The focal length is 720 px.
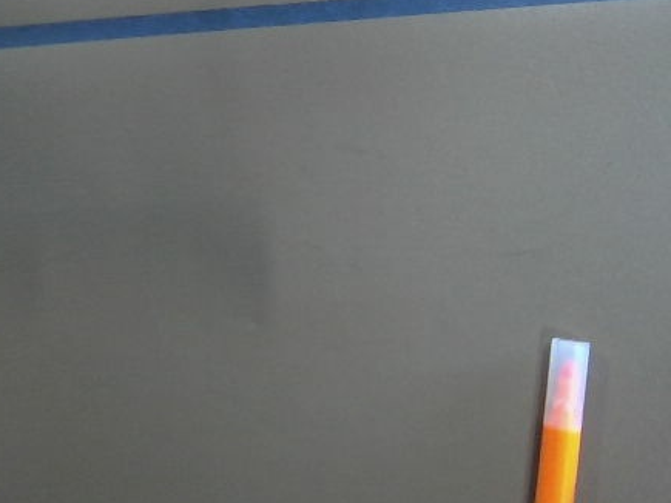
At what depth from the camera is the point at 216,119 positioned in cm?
31.9

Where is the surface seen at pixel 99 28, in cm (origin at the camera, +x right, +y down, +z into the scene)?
(-10.6, -10.0, 32.2)

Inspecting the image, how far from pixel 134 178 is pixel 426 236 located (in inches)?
5.18

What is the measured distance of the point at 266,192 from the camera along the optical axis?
0.317m

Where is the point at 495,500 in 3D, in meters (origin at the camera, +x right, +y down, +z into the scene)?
(0.069, 0.106, 0.309)

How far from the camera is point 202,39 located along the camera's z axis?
1.051 feet

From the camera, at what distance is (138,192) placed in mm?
319

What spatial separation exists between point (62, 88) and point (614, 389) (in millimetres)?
277

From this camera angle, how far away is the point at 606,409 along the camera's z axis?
30.9 cm

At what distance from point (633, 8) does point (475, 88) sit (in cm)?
8.0

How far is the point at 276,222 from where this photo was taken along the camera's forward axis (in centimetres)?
31.6

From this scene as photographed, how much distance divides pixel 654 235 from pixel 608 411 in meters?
0.079

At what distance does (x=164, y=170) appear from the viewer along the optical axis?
12.55 inches

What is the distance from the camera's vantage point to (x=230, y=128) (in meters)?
0.319

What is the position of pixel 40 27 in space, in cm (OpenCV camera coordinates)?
(-13.3, -10.1, 32.3)

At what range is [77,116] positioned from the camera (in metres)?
0.321

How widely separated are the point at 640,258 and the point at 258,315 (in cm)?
16.9

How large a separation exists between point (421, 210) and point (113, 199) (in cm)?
13.6
